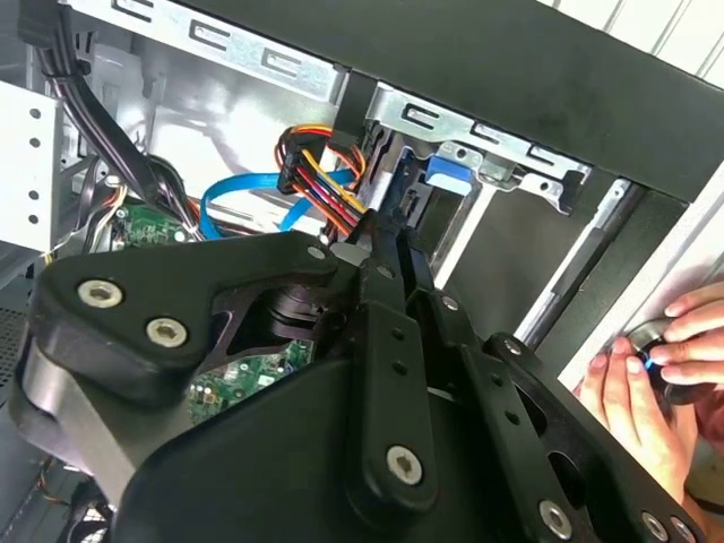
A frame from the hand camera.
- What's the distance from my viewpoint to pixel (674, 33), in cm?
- Roughly 29.5 centimeters from the viewpoint.
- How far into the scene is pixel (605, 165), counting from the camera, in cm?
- Pixel (605, 165) sits about 15.3 centimeters away.
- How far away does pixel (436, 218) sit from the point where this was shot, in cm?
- Its depth is about 18.3 centimeters.
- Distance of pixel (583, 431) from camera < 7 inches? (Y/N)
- Y
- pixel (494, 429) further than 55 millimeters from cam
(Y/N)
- Y
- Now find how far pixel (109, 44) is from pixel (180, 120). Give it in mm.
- Straight line: 78 millimeters.
